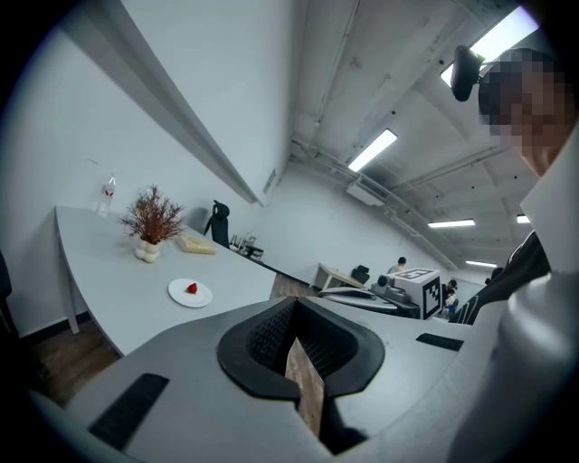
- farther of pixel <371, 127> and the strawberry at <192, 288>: pixel <371, 127>
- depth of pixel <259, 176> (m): 2.2
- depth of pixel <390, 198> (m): 3.3
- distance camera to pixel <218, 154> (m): 1.1
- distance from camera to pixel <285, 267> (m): 3.6
